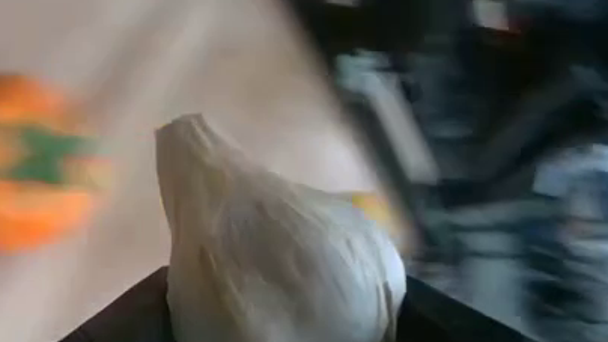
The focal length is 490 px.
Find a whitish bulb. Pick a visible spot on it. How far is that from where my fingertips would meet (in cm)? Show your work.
Where the fingertips would meet: at (282, 289), depth ~ 10.9 cm
Whitish bulb: at (277, 300), depth ~ 8.5 cm
Forward = object depth - fingertip depth = 8.5 - 10.9 = -2.4 cm
Right of the fingertips ~ -0.3 cm
Down from the fingertips ~ -0.2 cm
Distance = sqrt(forward**2 + right**2 + down**2) = sqrt((-2.4)**2 + (-0.3)**2 + (-0.2)**2) = 2.4 cm
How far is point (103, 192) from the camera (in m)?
0.31
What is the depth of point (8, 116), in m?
0.20
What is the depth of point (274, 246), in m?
0.09
